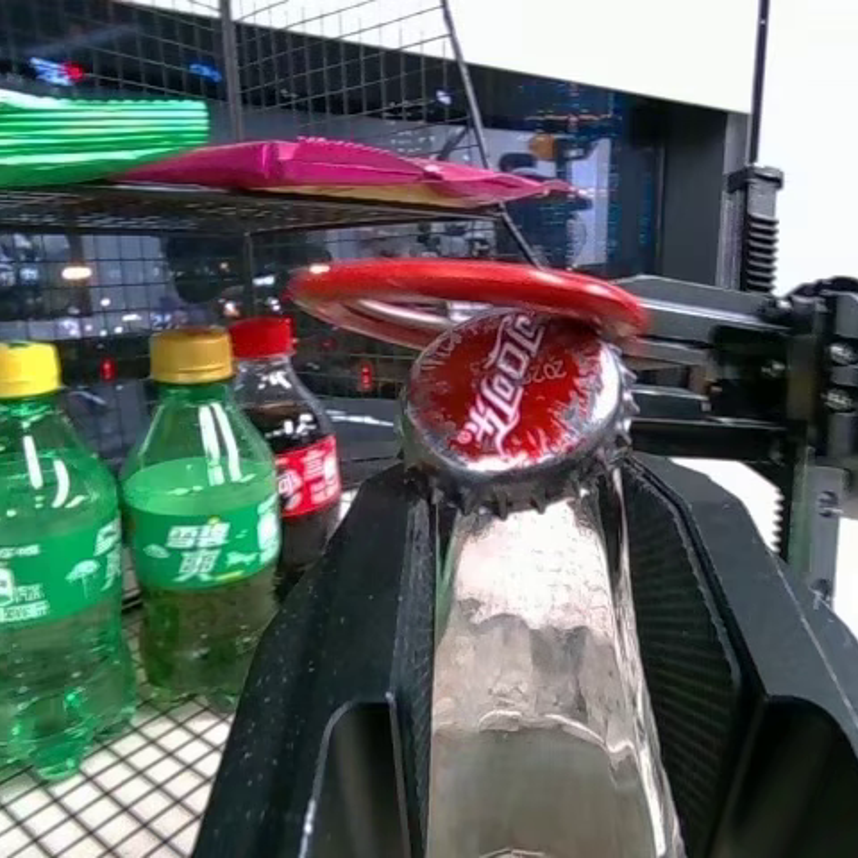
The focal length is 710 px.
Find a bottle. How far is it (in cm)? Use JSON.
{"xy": [22, 508], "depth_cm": 23.9}
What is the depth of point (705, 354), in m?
0.15
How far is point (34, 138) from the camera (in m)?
0.16
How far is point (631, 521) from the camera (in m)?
0.09
